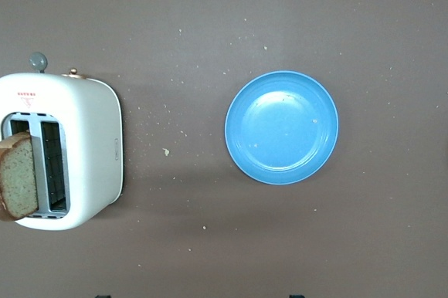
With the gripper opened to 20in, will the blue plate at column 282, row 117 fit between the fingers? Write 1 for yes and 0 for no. 1
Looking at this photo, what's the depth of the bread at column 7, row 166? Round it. approx. 14in
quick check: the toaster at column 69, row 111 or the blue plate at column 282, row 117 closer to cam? the toaster
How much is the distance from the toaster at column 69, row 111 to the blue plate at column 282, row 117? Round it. approx. 13in
